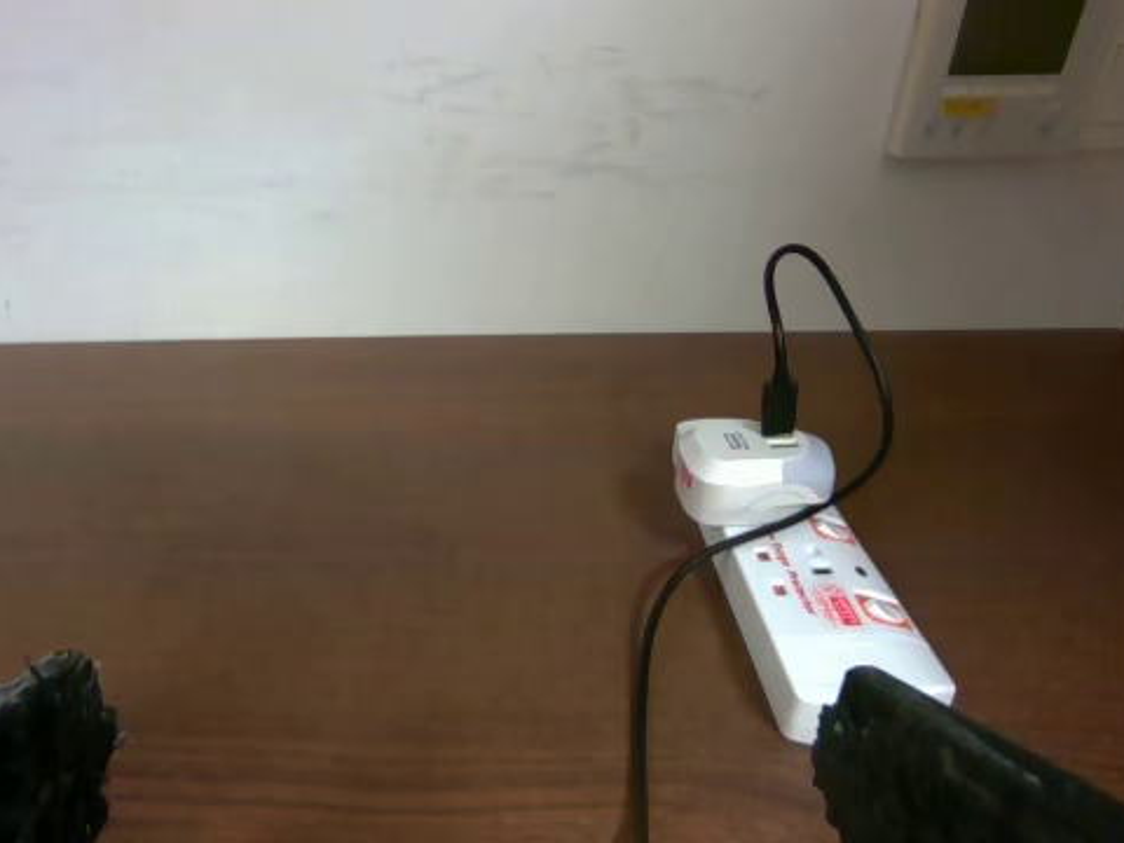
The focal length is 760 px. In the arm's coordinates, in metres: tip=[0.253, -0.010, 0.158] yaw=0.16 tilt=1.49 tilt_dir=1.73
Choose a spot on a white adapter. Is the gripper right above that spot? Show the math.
White adapter: at (820, 617)
Where the gripper would land: below the image
Offset right in the image ≈ 0.136 m
Offset up in the image ≈ 0.163 m
Image right, in the arm's axes = (cos(yaw), sin(yaw)) = (cos(0.16), sin(0.16)) = (0.987, 0.159)
Image up, in the arm's axes = (-sin(yaw), cos(yaw)) = (-0.159, 0.987)
Move = offset right × image right + offset up × image up = 0.136 × (0.987, 0.159) + 0.163 × (-0.159, 0.987) = (0.108, 0.183) m
Target = tip + move = (0.253, -0.010) + (0.108, 0.183) = (0.361, 0.173) m
Length of the move = √(0.108² + 0.183²) = 0.212 m
Lined up (within 0.02 m)? 0.212 ≥ 0.02, so no
